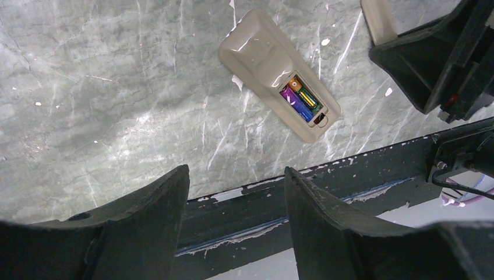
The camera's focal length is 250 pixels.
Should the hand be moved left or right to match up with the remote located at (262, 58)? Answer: Right
